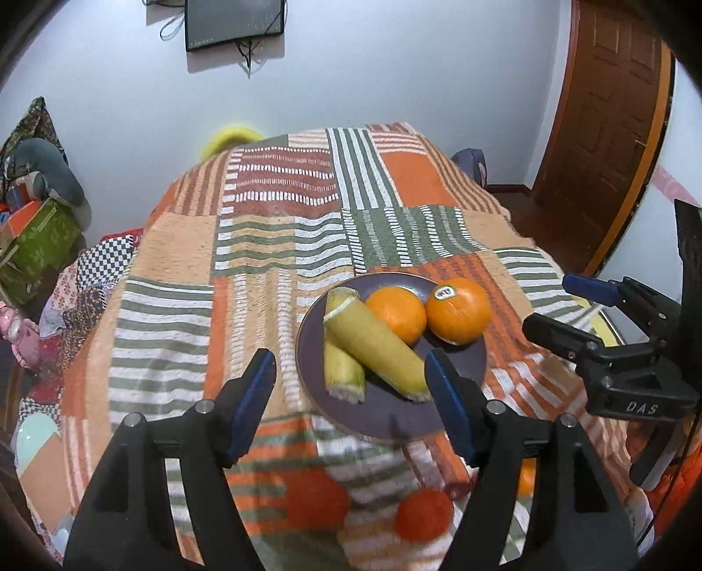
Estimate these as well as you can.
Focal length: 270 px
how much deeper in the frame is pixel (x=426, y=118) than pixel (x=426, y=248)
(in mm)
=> ~833mm
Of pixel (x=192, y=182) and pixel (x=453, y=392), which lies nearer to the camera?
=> Pixel (x=453, y=392)
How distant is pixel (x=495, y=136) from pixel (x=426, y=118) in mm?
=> ~600mm
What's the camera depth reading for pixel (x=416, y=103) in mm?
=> ~1149mm
